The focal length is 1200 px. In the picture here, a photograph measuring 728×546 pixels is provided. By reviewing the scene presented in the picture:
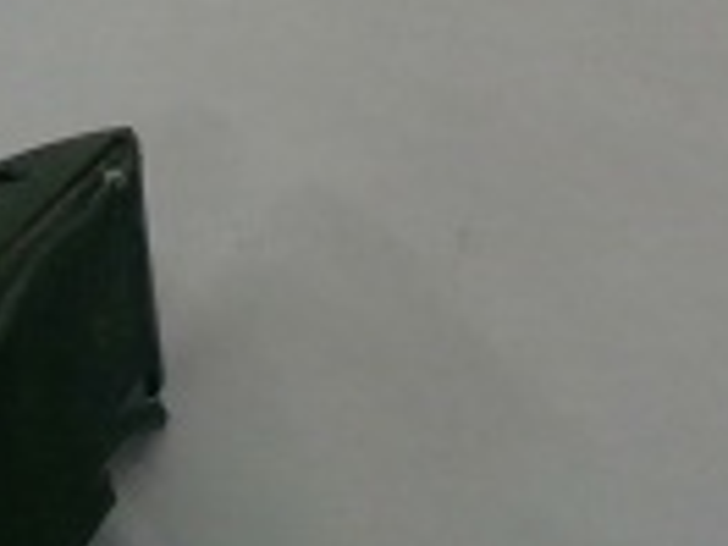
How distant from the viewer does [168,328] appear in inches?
4.30

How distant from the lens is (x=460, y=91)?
113 millimetres

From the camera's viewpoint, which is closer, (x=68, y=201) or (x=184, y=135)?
(x=68, y=201)

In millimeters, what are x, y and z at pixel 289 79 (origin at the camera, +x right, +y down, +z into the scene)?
(-7, -19, 116)

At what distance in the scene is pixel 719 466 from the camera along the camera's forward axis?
0.320ft

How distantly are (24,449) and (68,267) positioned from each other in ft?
0.04

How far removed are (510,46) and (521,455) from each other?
39 mm

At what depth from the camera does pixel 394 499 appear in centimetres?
10.1

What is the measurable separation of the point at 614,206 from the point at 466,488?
0.091 feet

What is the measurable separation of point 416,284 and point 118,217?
0.03 m

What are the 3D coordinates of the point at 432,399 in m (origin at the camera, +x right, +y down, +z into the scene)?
(0.006, 0.010, 0.103)

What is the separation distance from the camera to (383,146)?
0.11 m

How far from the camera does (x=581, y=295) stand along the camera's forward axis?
4.11 inches

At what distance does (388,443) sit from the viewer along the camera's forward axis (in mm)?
102

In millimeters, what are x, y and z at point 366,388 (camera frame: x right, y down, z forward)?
(1, 10, 104)

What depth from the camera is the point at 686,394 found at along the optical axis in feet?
0.33

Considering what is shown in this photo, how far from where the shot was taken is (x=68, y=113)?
0.12 m
